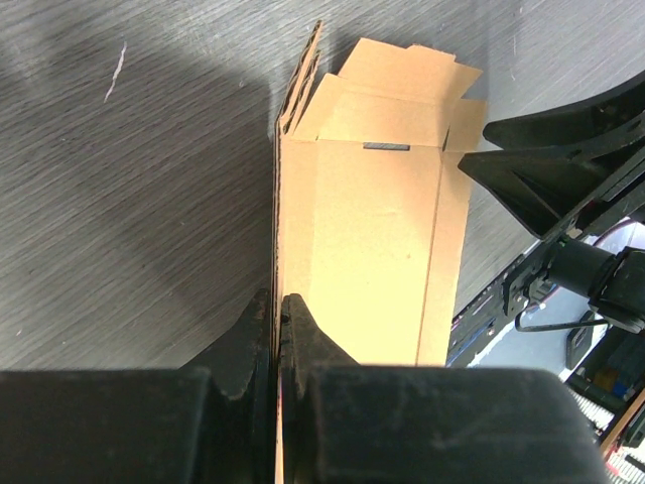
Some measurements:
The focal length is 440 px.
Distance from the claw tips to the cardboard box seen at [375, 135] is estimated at 17.2 cm.
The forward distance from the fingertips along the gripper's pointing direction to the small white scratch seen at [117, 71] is 9.1 cm.
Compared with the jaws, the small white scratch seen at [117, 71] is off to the left.
